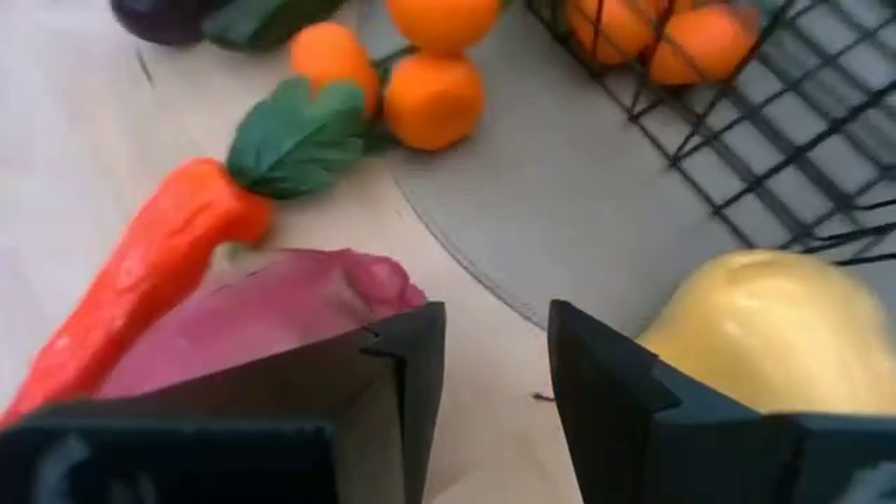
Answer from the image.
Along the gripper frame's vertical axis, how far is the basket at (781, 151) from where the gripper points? 2.6 cm up
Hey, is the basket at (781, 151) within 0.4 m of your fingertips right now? yes
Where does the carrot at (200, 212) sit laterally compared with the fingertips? 10.2 cm to the left
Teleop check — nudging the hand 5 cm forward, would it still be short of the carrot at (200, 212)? yes
